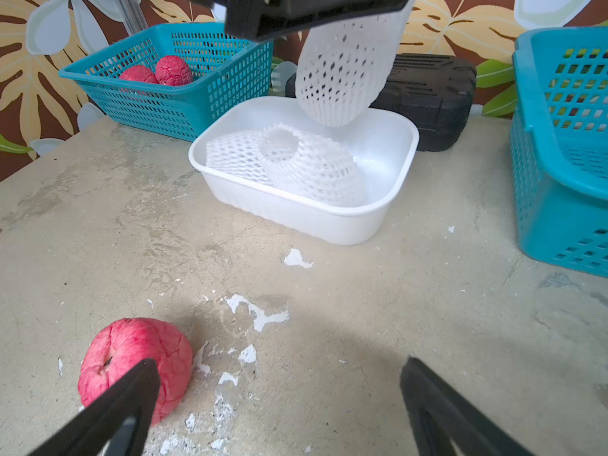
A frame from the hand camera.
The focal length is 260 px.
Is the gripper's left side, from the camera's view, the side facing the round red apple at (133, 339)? yes
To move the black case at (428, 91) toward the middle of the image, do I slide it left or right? left
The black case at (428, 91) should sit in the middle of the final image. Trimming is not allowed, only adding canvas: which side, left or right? right
